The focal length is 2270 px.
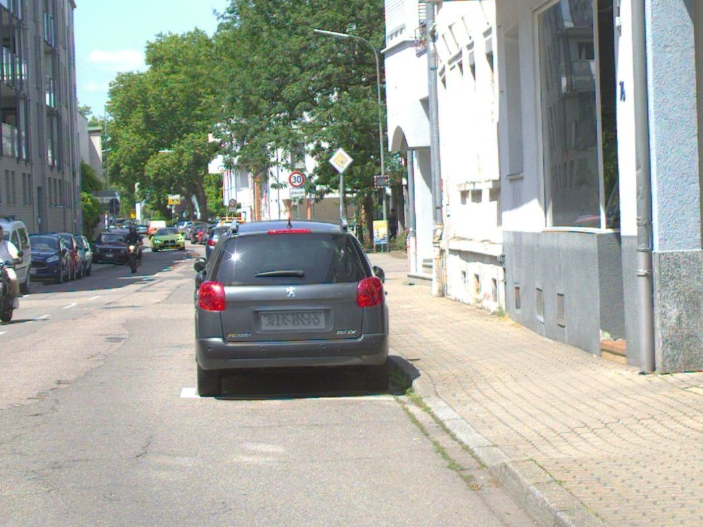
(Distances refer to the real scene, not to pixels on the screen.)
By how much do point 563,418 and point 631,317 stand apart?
424cm

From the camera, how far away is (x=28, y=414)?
18.5m

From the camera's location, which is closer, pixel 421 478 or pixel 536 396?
pixel 421 478

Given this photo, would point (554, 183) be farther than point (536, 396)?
Yes

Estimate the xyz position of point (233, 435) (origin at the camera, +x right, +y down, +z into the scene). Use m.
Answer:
(-0.86, 1.24, 16.55)

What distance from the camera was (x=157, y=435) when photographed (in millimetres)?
16578

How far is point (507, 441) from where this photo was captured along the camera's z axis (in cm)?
1545

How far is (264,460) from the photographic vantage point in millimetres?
14861

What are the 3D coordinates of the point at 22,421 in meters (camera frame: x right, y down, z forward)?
(-2.59, 1.24, 17.94)

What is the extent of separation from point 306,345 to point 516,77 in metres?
10.5

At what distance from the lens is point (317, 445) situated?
15.7 meters

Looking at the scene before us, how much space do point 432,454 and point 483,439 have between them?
84 cm

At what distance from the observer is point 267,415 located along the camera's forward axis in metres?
18.2

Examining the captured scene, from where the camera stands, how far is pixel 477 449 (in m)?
15.3

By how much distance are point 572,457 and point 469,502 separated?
197 centimetres

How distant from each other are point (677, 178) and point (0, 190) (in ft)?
194

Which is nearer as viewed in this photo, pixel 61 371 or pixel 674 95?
pixel 674 95

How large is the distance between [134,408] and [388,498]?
688 centimetres

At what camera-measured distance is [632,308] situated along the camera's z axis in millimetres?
20464

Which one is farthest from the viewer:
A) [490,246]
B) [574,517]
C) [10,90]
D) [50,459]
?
[10,90]

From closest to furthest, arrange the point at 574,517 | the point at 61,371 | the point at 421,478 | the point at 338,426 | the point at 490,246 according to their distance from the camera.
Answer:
the point at 574,517 < the point at 421,478 < the point at 338,426 < the point at 61,371 < the point at 490,246

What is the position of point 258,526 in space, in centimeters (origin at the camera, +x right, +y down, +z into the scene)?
(-48, 133, 1162)

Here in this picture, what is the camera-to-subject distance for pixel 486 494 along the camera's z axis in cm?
1284
